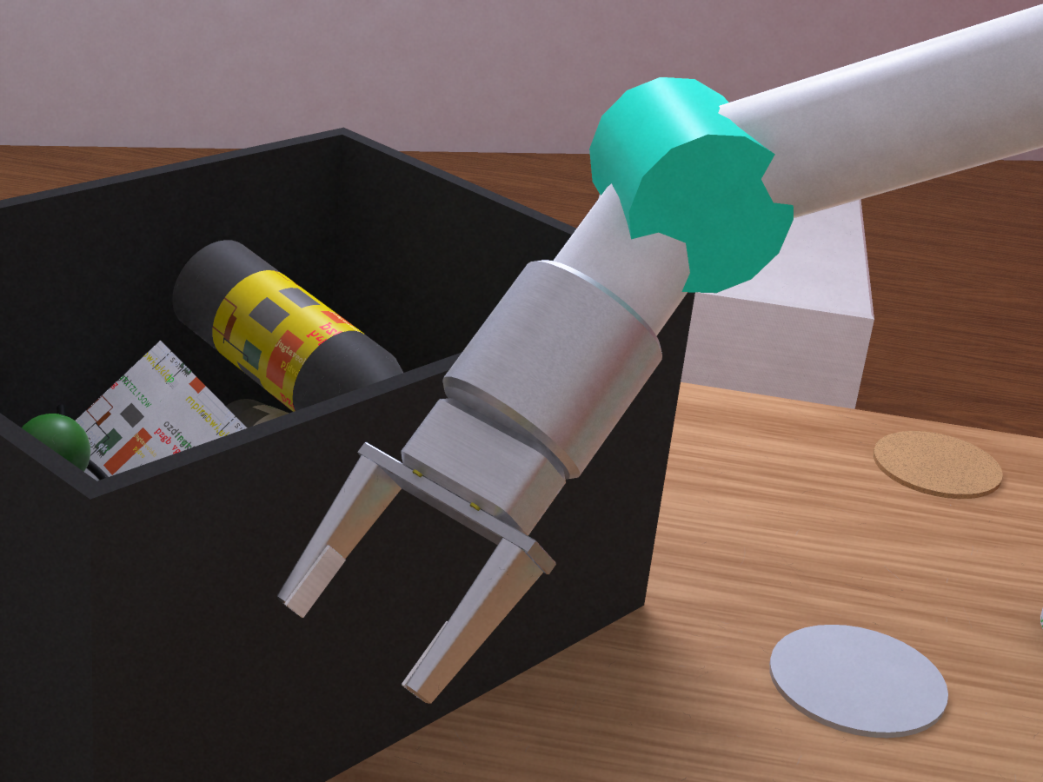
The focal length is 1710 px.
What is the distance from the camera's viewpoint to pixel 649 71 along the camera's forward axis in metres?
4.107

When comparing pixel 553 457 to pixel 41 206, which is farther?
pixel 41 206

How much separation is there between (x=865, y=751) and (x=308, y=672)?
0.324m

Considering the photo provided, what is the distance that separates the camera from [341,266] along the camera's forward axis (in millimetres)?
1159

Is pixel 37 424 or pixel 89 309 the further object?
pixel 89 309

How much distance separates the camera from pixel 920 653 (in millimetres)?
1037

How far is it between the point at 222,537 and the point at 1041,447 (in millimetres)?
770

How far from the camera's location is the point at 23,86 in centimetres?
375.2

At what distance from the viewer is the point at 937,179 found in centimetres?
427.2

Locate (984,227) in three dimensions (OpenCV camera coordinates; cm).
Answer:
(108.2, -38.3, 399.2)

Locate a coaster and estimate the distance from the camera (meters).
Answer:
[858,681], 1.004 meters

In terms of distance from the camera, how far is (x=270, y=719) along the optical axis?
0.830 m

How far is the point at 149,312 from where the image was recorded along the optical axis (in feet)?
3.472

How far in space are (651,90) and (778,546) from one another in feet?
1.532

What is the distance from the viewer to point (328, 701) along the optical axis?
0.859 metres

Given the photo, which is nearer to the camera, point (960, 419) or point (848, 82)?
point (848, 82)

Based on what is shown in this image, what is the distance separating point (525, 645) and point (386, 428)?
219mm

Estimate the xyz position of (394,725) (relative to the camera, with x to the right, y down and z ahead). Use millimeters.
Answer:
(-68, 178, 909)
